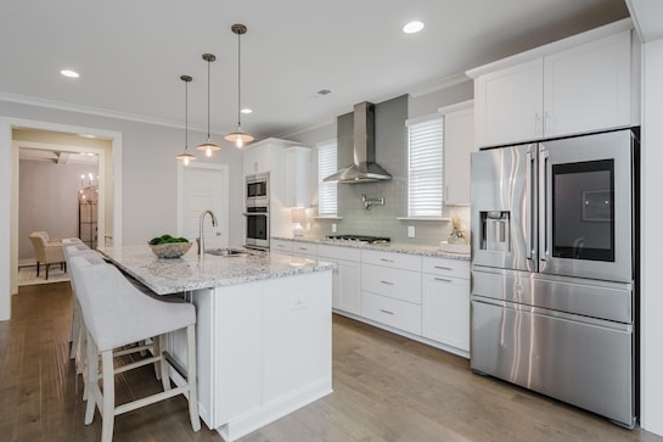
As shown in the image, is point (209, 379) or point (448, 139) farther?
point (448, 139)

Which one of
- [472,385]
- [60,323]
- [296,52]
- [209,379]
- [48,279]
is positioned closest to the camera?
[209,379]

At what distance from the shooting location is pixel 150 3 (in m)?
2.35

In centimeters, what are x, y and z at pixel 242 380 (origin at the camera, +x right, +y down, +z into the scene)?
(-51, 91, 196)

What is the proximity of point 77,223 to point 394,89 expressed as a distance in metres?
8.84

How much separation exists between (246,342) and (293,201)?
11.6 feet

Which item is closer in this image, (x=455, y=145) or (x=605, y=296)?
(x=605, y=296)

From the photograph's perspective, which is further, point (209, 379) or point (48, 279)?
point (48, 279)

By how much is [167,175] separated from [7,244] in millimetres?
2062

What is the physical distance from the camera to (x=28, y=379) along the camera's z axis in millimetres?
2499

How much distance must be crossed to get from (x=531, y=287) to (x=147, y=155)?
16.1ft

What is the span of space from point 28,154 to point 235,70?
725cm

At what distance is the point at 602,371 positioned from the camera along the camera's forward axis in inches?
87.4

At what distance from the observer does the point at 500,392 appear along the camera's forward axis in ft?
8.32

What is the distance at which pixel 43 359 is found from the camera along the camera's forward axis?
2.86m

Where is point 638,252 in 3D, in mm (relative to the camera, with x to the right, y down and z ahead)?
(1791, 191, 2207)

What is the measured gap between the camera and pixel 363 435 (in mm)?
1974

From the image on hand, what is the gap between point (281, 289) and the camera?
2.15 meters

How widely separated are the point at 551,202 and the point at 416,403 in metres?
1.59

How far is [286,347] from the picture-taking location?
2182 millimetres

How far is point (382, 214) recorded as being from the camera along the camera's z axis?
14.7 ft

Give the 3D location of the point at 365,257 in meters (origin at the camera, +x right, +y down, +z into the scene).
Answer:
(0.36, 0.40, 3.91)

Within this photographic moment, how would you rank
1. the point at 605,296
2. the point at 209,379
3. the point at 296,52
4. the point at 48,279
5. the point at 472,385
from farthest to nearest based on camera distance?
the point at 48,279, the point at 296,52, the point at 472,385, the point at 605,296, the point at 209,379
